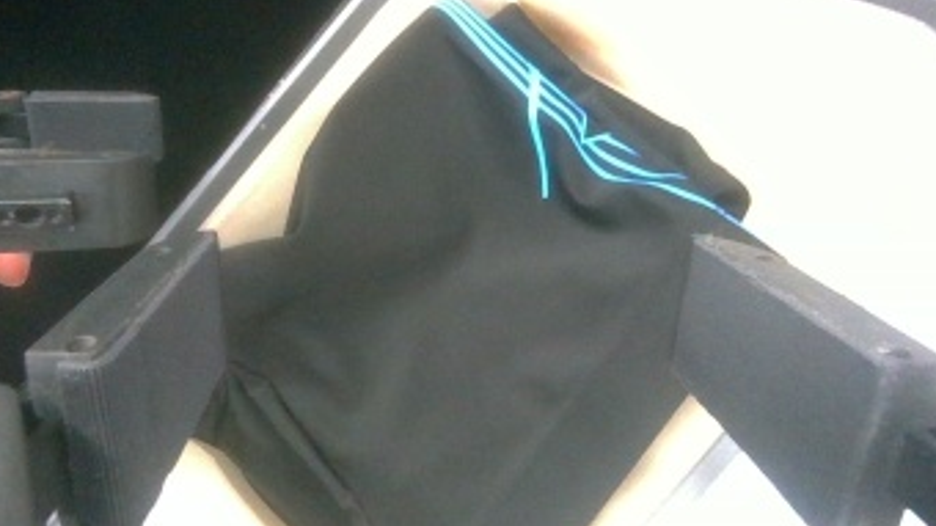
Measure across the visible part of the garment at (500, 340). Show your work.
Real span ≈ 15.2 cm
Opposite edges: (298, 188), (643, 448)
Span in pixels = sqrt((643 - 298)^2 + (448 - 188)^2) = 432 px
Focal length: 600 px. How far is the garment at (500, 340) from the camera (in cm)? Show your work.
Distance from the camera = focal length * real span / span in pixels = 600 * 15.2 / 432 = 21.1 cm
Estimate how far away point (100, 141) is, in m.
0.206
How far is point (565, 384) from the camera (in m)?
0.197
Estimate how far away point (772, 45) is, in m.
0.193
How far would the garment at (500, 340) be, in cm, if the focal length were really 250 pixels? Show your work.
Distance from the camera = focal length * real span / span in pixels = 250 * 15.2 / 432 = 8.8 cm
